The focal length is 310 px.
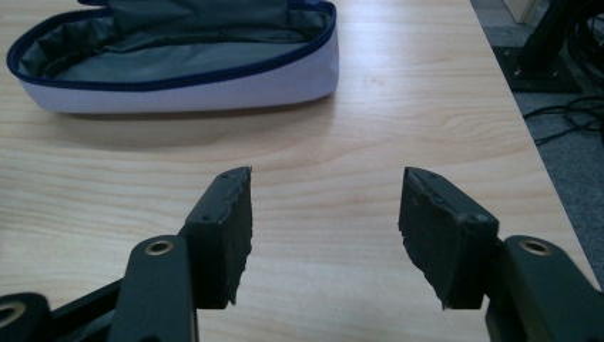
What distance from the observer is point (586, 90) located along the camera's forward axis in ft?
4.07

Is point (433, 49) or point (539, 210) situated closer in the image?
point (539, 210)

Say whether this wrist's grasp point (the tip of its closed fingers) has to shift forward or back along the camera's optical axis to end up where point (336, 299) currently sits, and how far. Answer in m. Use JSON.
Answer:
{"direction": "forward", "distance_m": 0.033}

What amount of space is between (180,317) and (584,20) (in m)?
1.72

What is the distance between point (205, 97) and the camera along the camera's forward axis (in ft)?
0.66

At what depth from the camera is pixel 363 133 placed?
0.679ft

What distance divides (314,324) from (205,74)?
152 millimetres

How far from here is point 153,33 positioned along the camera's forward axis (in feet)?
0.89

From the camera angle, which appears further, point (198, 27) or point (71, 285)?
point (198, 27)

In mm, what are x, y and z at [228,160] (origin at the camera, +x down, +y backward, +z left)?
(-7, -198, 46)

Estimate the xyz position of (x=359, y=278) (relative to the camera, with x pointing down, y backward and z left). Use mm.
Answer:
(53, -151, -28)

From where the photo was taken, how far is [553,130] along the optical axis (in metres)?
1.13

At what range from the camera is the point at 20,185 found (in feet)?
0.64

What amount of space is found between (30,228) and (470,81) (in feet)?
1.00

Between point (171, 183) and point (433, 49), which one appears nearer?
point (171, 183)

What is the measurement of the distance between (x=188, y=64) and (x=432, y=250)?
0.793ft

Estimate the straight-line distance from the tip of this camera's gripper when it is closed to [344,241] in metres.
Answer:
0.06

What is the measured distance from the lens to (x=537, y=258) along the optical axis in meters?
0.06

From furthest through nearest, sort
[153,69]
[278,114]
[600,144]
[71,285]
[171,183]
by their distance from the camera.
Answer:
[600,144] → [153,69] → [278,114] → [171,183] → [71,285]

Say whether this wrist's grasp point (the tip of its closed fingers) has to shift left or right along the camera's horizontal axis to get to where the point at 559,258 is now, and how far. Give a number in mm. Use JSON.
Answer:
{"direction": "right", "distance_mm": 44}

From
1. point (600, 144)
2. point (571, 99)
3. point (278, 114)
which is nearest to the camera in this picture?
point (278, 114)

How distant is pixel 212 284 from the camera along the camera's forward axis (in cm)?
7.3

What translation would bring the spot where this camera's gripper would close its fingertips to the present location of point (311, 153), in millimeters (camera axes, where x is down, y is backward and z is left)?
(-18, -87, 3)

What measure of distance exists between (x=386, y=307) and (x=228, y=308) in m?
0.07

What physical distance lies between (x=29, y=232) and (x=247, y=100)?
14.7cm

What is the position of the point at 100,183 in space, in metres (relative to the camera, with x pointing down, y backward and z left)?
(0.008, -0.192, 0.126)

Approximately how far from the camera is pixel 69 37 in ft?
0.81
